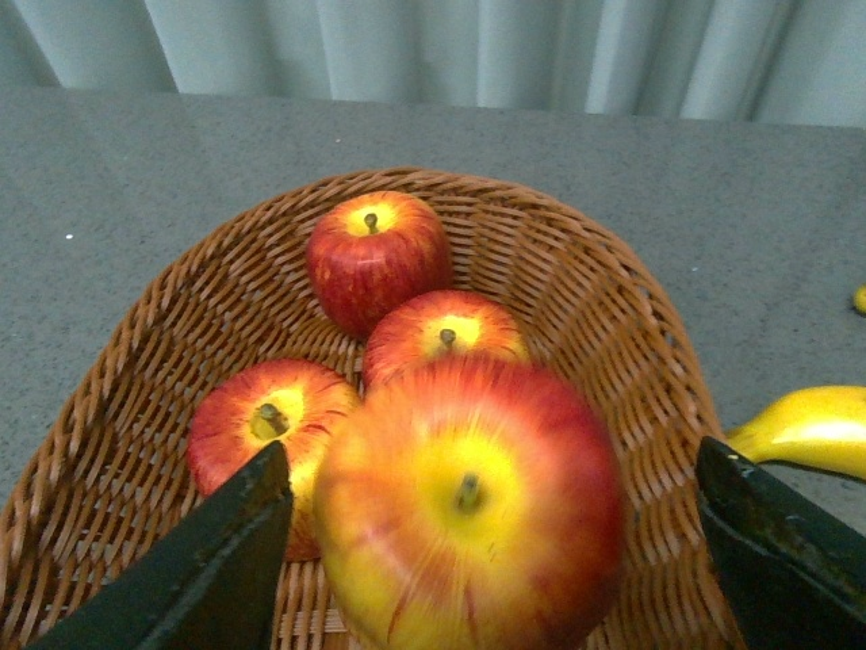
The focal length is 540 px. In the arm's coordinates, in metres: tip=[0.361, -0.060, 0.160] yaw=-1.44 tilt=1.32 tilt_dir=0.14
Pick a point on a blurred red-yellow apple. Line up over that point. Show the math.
Blurred red-yellow apple: at (468, 507)
Where the gripper would land: (479, 447)
Offset right in the image ≈ -0.002 m
Offset up in the image ≈ -0.011 m
Image right, in the arm's axes = (cos(yaw), sin(yaw)) = (cos(-1.44), sin(-1.44)) = (0.130, -0.991)
Image up, in the arm's axes = (-sin(yaw), cos(yaw)) = (0.991, 0.130)
Move = offset right × image right + offset up × image up = -0.002 × (0.130, -0.991) + (-0.011) × (0.991, 0.130) = (-0.011, 0.001) m
New position = tip + move = (0.361, -0.060) + (-0.011, 0.001) = (0.350, -0.059) m
Length of the move = √((-0.011)² + 0.001²) = 0.011 m
Lined up before the move (within 0.02 m)? 0.011 < 0.02, so yes
